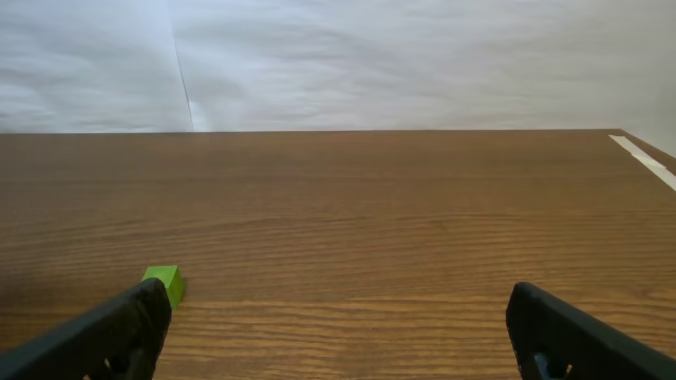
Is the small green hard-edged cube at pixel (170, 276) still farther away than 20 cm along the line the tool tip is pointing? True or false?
false
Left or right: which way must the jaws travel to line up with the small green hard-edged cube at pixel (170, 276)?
left
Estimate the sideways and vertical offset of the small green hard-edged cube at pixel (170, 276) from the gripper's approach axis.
left 14.8 cm and down 13.2 cm
